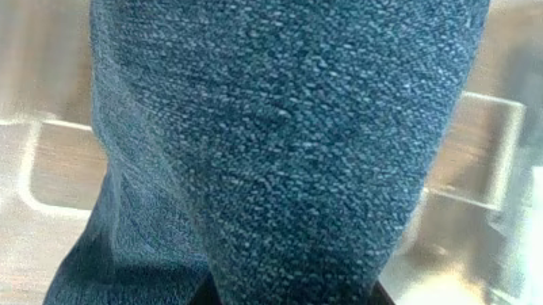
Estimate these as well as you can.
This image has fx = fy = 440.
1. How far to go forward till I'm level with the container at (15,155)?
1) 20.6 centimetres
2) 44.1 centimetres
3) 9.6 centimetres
1
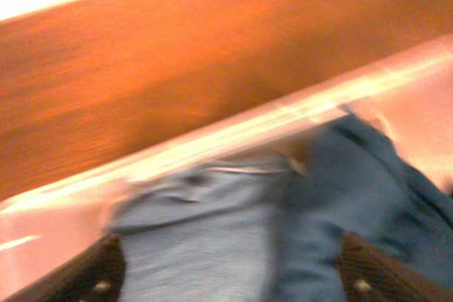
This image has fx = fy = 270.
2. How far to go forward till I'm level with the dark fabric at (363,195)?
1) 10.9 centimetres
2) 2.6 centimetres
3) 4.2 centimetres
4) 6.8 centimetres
1
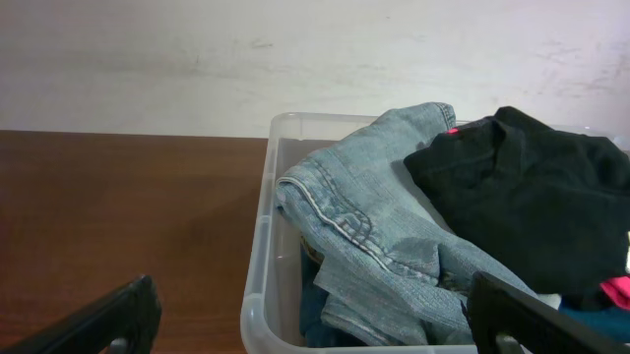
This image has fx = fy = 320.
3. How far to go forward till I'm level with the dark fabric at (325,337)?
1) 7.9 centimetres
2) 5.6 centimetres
2
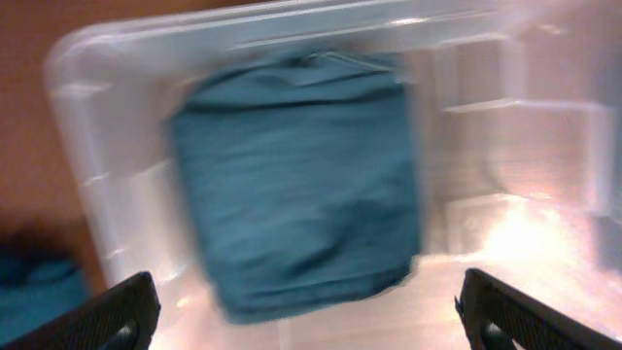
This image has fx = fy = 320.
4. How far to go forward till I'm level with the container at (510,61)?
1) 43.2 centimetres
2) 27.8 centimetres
2
